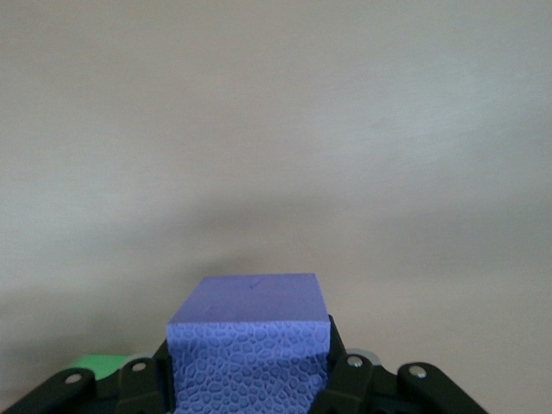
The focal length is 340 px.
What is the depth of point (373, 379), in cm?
10.9
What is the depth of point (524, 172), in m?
0.305
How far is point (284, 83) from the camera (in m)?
0.315
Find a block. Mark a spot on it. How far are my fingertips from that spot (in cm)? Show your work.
Where the fingertips would meet: pixel (256, 329), depth ≈ 16.4 cm
Block: pixel (247, 336), depth ≈ 11.6 cm
Forward = object depth − fingertip depth = 11.6 − 16.4 = -4.8 cm
Right of the fingertips ≈ 0.0 cm
Down from the fingertips ≈ -1.5 cm
Distance = √(forward² + right² + down²) = √((-4.8)² + 0.0² + (-1.5)²) = 5.0 cm
